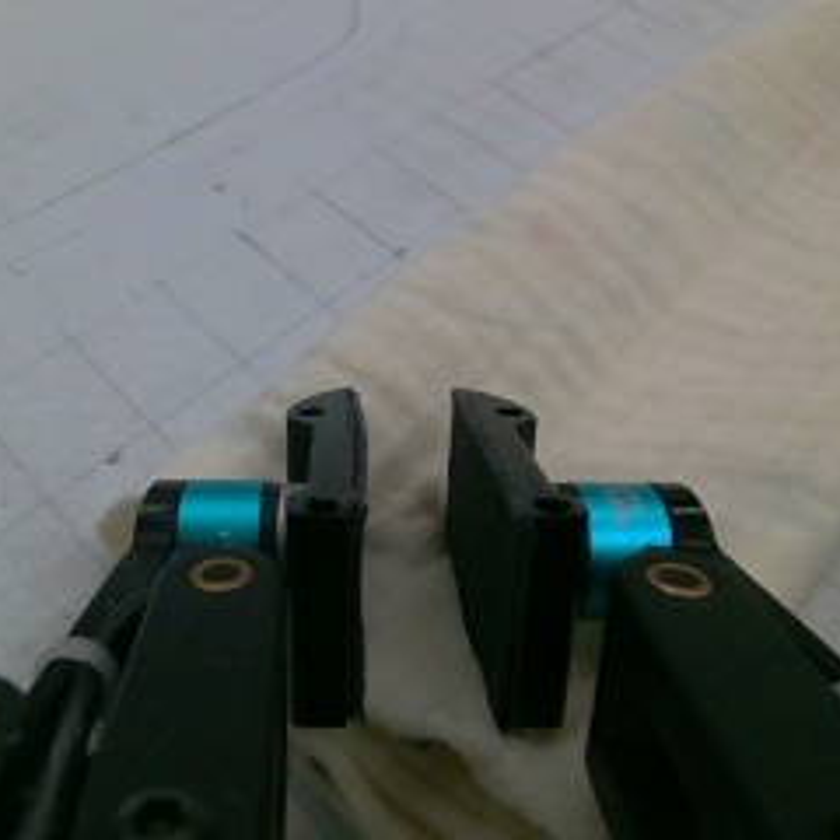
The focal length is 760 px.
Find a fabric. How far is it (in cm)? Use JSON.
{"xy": [729, 288], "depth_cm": 13.4}
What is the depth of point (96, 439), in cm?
12.4
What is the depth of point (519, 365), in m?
0.115
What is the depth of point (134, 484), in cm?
12.0
